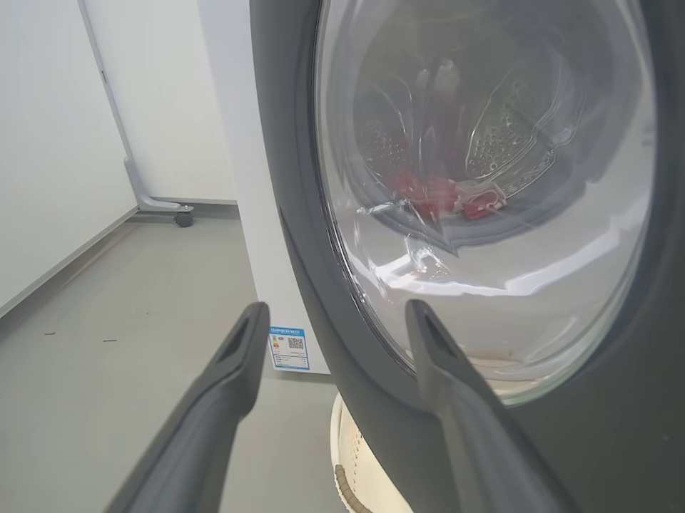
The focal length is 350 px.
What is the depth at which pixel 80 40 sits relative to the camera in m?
0.86

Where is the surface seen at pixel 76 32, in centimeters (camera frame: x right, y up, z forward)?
(-66.9, 56.8, 84.8)

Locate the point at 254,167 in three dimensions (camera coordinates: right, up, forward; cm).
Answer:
(-9.7, 9.8, 38.5)

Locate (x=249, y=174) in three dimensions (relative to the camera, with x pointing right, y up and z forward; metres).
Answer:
(-0.104, 0.092, 0.389)

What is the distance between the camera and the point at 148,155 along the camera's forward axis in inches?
41.72

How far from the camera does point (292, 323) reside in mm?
518

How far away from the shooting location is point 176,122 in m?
0.99

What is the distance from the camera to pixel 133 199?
1110mm

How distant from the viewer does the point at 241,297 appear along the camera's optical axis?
2.522 feet

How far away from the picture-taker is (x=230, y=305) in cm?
74.8

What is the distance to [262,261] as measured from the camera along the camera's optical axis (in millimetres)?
456

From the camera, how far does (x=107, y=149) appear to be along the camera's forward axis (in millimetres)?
987
